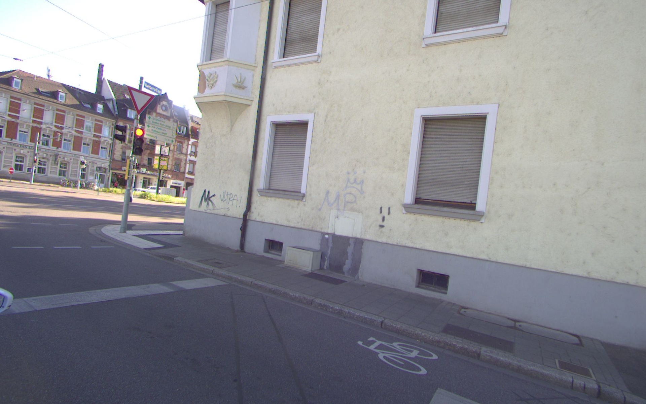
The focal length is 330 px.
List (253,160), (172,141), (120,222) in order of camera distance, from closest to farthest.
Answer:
1. (253,160)
2. (172,141)
3. (120,222)

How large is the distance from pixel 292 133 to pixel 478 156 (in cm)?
455

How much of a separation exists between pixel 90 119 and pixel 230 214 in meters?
55.4

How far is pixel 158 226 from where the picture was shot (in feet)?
42.3

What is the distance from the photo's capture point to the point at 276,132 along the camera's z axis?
29.4 ft

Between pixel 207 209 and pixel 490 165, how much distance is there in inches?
302

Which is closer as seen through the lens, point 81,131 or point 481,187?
point 481,187

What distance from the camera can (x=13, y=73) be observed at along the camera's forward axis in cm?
4646

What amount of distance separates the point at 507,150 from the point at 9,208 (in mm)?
16267

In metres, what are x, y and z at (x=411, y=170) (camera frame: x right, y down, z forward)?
(1.79, -0.80, 6.80)

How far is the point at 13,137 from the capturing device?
44.1 metres

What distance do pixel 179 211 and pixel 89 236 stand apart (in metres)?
15.4

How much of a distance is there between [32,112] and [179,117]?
2461 centimetres

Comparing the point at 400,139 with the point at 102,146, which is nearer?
the point at 400,139

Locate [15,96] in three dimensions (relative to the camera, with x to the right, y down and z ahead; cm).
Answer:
(-4084, -1454, 4383)

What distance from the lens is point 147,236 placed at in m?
9.92

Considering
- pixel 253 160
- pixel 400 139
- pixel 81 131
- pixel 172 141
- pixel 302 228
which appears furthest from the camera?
pixel 81 131

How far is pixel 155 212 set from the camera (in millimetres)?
19932

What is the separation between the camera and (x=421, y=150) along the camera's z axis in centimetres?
686

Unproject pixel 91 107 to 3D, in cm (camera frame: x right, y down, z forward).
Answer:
(-3679, -1563, 5236)

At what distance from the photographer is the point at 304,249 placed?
779 centimetres

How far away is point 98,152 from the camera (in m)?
52.8
